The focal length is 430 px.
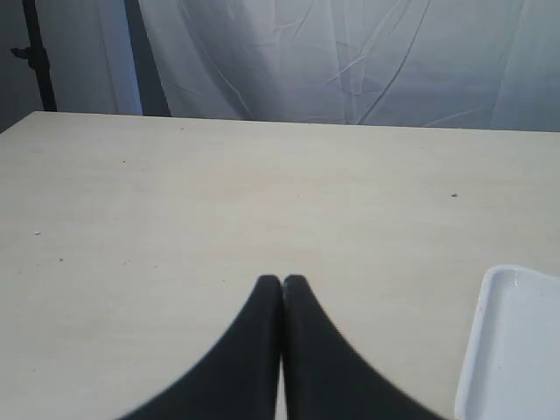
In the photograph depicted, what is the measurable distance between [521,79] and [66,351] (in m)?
0.728

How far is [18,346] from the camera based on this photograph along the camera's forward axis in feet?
1.010

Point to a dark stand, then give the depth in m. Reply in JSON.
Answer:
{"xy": [36, 52], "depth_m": 0.687}

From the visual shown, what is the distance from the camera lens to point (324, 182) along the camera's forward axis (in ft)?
1.663

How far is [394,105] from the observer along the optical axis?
2.438 ft

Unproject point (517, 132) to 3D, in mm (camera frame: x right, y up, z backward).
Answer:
(356, 86, -649)

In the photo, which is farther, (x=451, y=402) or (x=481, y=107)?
(x=481, y=107)

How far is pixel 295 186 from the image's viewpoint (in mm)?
497

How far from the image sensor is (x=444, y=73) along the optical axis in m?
0.705

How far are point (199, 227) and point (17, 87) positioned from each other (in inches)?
20.01

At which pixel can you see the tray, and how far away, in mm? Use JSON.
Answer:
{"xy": [499, 351], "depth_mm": 314}

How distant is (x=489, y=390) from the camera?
287 mm

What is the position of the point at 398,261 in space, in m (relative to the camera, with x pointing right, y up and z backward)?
(0.109, -0.065, -0.395)

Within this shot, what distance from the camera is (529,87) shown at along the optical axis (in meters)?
0.704

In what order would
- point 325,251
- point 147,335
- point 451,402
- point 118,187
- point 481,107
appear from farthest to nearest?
1. point 481,107
2. point 118,187
3. point 325,251
4. point 147,335
5. point 451,402

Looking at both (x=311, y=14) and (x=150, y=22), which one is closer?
(x=311, y=14)

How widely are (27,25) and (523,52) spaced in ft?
2.511

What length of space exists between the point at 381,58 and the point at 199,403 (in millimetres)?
707

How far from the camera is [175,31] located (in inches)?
29.33
